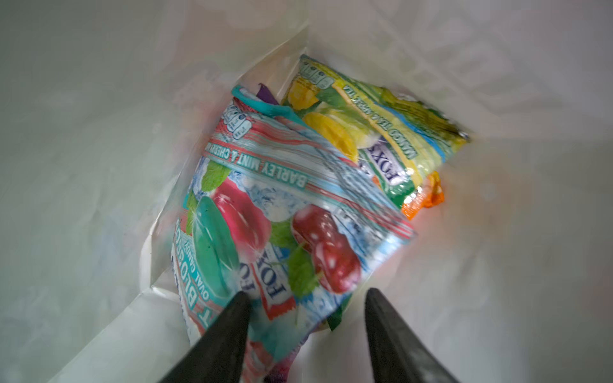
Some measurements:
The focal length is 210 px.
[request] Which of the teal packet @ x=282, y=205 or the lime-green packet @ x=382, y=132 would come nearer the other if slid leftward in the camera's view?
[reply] the lime-green packet
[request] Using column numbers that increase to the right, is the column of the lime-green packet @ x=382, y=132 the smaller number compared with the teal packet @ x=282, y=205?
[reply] no
